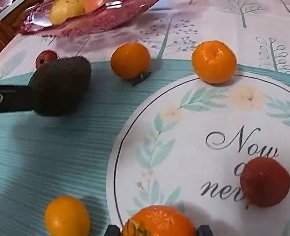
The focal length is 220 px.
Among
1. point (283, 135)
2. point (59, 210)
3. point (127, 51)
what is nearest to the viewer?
point (59, 210)

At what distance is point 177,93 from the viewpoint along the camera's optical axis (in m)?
0.197

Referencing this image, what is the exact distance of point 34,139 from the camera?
21.4 centimetres

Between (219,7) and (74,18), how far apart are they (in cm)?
22.1

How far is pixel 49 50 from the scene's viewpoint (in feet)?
0.898

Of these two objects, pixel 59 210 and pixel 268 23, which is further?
pixel 268 23

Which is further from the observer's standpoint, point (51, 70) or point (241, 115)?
point (51, 70)

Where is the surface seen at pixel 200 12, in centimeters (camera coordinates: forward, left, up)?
(29.5, -7.9, 16.7)

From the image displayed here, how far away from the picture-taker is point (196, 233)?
3.91 inches

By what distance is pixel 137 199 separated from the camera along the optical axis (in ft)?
0.476

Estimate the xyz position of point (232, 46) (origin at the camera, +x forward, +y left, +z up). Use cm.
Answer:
(22.7, -9.8, 8.9)

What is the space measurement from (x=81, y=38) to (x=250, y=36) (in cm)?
25.1

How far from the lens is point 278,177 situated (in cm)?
10.3

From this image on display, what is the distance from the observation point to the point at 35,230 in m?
0.149

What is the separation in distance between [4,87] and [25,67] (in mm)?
260

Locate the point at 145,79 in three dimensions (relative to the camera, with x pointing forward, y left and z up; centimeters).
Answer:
(22.1, 0.0, 4.1)

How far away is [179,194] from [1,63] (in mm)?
496

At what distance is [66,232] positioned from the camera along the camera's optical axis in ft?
0.388

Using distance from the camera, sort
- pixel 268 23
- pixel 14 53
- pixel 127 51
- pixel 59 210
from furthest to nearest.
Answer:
pixel 14 53 > pixel 268 23 > pixel 127 51 > pixel 59 210

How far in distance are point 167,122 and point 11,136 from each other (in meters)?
0.193

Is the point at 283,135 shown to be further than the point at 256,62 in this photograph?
No

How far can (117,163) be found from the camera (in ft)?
0.550

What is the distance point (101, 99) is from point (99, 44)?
118mm
